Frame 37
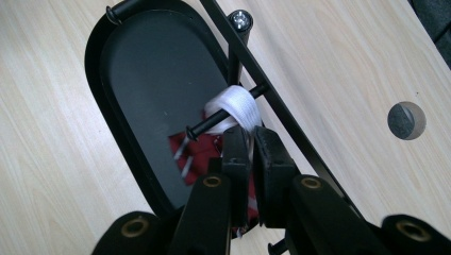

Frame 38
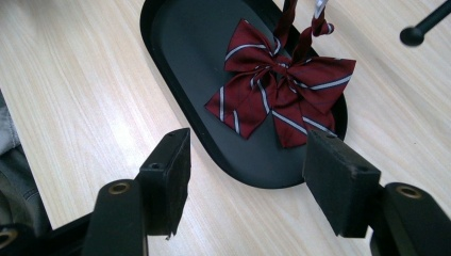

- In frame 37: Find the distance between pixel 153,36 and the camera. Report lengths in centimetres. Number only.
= 29.2
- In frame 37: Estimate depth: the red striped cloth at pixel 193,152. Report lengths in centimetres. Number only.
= 28.1
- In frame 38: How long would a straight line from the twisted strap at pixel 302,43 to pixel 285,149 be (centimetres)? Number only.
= 10.9
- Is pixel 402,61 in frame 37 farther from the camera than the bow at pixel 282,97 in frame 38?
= Yes.
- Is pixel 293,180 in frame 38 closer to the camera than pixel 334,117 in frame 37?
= Yes.
